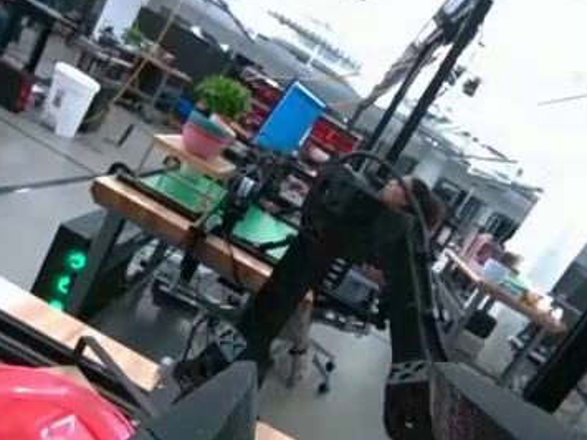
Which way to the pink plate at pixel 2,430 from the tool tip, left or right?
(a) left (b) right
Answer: (a)
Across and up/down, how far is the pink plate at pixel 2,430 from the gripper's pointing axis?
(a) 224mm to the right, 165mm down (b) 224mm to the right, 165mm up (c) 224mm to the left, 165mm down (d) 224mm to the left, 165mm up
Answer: (c)
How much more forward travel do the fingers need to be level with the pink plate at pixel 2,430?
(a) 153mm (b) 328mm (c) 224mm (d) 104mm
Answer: (c)
